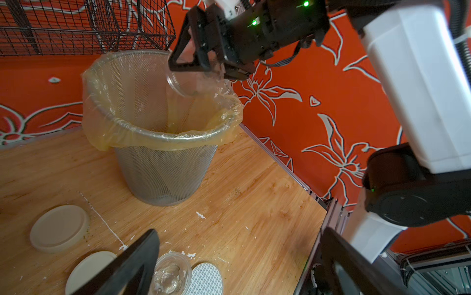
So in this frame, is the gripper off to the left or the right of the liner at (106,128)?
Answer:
right
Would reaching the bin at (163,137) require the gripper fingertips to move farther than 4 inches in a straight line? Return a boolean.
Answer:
true
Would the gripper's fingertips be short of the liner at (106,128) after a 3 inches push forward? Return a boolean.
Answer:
true
